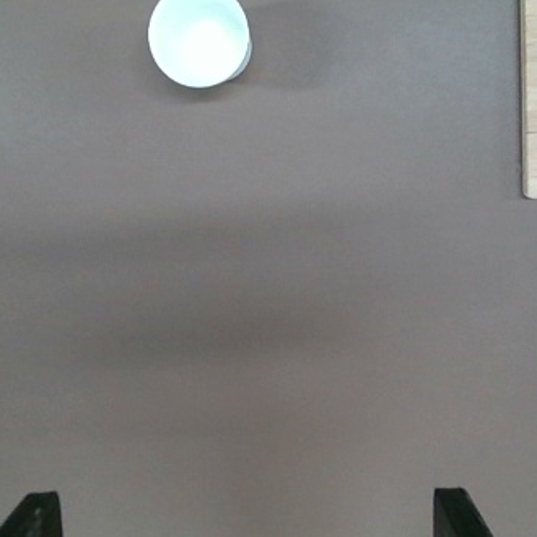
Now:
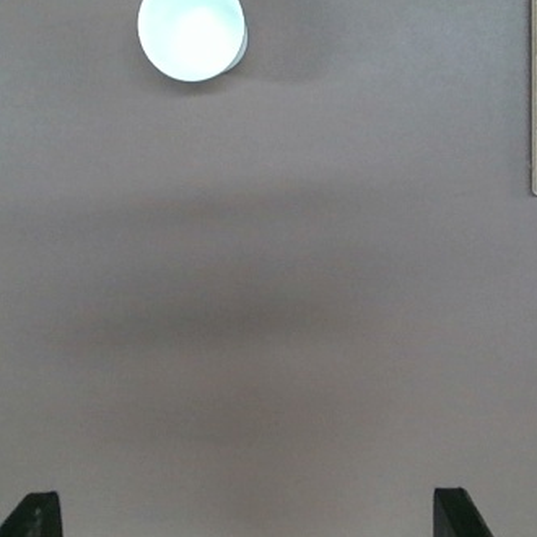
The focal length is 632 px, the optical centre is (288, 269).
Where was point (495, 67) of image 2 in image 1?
[486, 75]
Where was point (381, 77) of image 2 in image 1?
[378, 85]
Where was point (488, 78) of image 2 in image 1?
[480, 86]
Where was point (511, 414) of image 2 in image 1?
[505, 409]
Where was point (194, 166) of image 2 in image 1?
[200, 170]
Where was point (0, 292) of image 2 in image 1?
[12, 291]
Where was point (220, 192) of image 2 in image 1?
[224, 195]
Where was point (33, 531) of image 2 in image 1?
on the gripper
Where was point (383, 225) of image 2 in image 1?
[380, 226]
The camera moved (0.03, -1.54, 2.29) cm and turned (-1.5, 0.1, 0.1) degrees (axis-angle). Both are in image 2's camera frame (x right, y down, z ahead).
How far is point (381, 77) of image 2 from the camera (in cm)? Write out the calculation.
In image 1: (378, 85)
Lens distortion: small
Without the rotation = (378, 85) rotated by (1.5, -0.1, -0.1) degrees = (377, 67)
Shift in y = 67 - 77 = -10 px
Pixels from centre = 67 - 269 = -202 px
Depth = (focal length * move down - pixels from centre * move ahead) / shift = (632 * (-1.54) - (-202) * 2.29) / (-10) = (-973.28 - (-462.58)) / (-10) = -510.7 / (-10) = 51.1 cm
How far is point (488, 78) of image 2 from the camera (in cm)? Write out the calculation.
In image 1: (480, 86)
Lens distortion: small
Without the rotation = (480, 86) rotated by (1.5, -0.1, -0.1) degrees = (480, 68)
Shift in y = 68 - 78 = -10 px
Pixels from centre = 68 - 269 = -201 px
Depth = (focal length * move down - pixels from centre * move ahead) / shift = (632 * (-1.54) - (-201) * 2.29) / (-10) = (-973.28 - (-460.29)) / (-10) = -512.99 / (-10) = 51.3 cm
